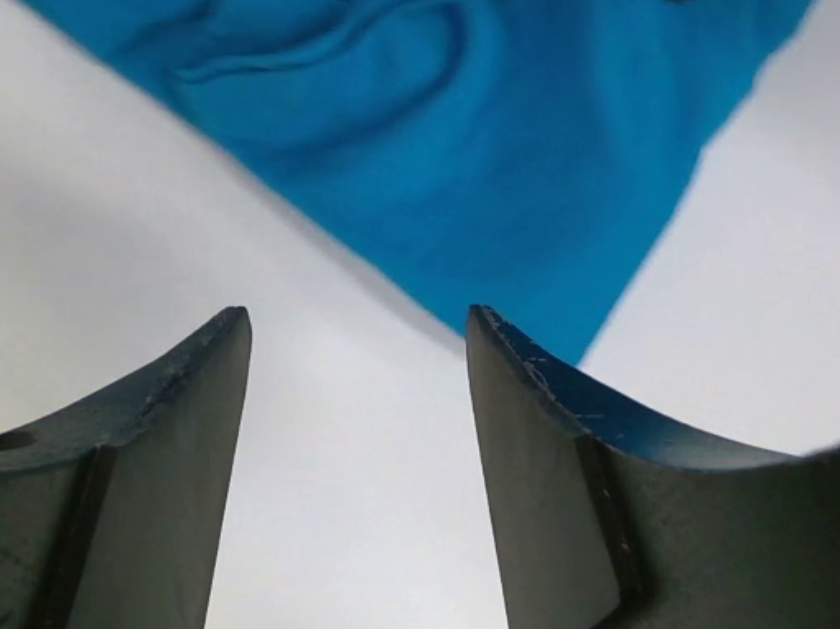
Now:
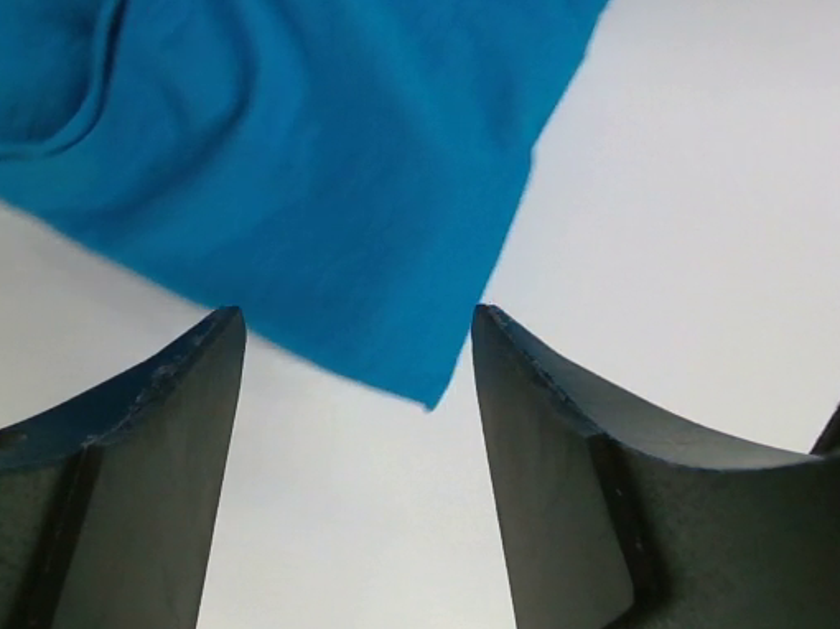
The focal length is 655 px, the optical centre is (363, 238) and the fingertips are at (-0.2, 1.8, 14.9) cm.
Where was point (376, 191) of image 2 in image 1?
[546, 178]
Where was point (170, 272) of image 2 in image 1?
[333, 220]
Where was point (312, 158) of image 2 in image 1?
[493, 138]
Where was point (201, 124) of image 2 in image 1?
[399, 86]
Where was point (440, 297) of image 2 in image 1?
[594, 275]
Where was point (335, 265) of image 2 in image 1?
[492, 240]
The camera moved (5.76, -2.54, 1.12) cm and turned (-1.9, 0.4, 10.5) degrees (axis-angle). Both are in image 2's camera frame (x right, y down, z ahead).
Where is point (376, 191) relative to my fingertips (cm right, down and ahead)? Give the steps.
Same point in image 1: (546, 178)
Lens distortion: small
With the camera's turn undone = (546, 178) rotated by (1.9, -0.4, -10.5) degrees = (526, 124)
Disparity in x = 526 - 376 = 150 px
Pixels from centre = 526 - 363 = 163 px
Depth = (focal length * move right - pixels from centre * move ahead) / disparity = (655 * 5.76 - 163 * 1.12) / 150 = (3772.8 - 182.56) / 150 = 3590.24 / 150 = 23.9 cm
Right of the camera = (x - centre x) * depth / focal length = (376 - 363) * 23.9 / 655 = 0.5 cm
Down from the camera = (y - centre y) * depth / focal length = (191 - 238) * 23.9 / 655 = -1.7 cm
From the fingertips = (right, down, depth) - fingertips = (0.5, -1.7, 23.9) - (-0.2, 1.8, 14.9) = (0.7, -3.5, 9.0) cm
Between the fingers? no
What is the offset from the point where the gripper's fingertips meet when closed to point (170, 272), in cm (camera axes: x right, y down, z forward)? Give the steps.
Same point in image 1: (333, 220)
Lens distortion: small
With the camera's turn undone = (333, 220) rotated by (1.9, -0.4, -10.5) degrees = (324, 205)
Disparity in x = 324 - 170 = 154 px
Pixels from centre = 324 - 363 = -39 px
Depth = (focal length * move right - pixels from centre * move ahead) / disparity = (655 * 5.76 - (-39) * 1.12) / 154 = (3772.8 - (-43.68)) / 154 = 3816.48 / 154 = 24.8 cm
Right of the camera = (x - centre x) * depth / focal length = (170 - 363) * 24.8 / 655 = -7.3 cm
Down from the camera = (y - centre y) * depth / focal length = (272 - 238) * 24.8 / 655 = 1.3 cm
From the fingertips = (right, down, depth) - fingertips = (-7.3, 1.3, 24.8) - (-0.2, 1.8, 14.9) = (-7.1, -0.5, 9.9) cm
Between the fingers? no
